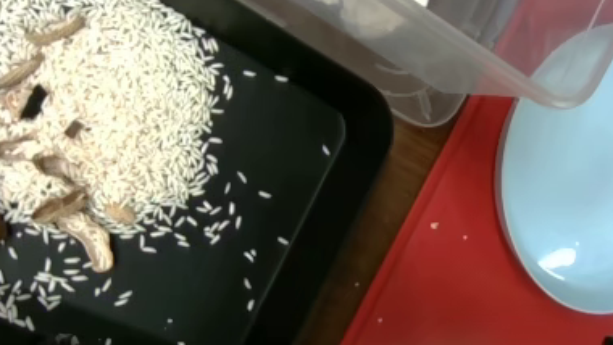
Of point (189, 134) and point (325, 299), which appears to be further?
point (325, 299)

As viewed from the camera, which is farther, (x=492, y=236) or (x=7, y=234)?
(x=492, y=236)

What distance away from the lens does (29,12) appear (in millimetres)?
241

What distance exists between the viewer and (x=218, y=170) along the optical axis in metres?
0.271

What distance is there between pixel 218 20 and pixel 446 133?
144 millimetres

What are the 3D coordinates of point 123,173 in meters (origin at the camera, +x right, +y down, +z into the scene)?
(-0.087, 0.000, 0.257)

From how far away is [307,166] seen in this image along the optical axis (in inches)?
11.21

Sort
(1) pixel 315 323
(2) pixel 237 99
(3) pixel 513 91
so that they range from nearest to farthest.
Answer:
(3) pixel 513 91
(2) pixel 237 99
(1) pixel 315 323

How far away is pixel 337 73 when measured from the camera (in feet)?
0.832

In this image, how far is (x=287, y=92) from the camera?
0.278m

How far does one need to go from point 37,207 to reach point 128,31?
9.1 centimetres

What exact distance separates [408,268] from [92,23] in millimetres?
210

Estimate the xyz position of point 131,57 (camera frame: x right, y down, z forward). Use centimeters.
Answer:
(-8.2, -5.4, 25.4)

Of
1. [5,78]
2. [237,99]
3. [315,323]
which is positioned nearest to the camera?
[5,78]

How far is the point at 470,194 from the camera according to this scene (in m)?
0.313

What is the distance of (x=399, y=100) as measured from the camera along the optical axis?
0.293 metres

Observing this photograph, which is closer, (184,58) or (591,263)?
(184,58)

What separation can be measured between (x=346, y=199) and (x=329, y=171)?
0.077ft

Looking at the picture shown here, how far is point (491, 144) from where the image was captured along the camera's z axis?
0.314 m

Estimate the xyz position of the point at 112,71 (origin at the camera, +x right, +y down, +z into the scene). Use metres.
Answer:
(-0.090, -0.047, 0.252)

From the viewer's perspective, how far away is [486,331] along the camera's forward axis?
32.3cm

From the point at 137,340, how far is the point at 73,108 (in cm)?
11.8

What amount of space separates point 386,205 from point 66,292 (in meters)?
0.170
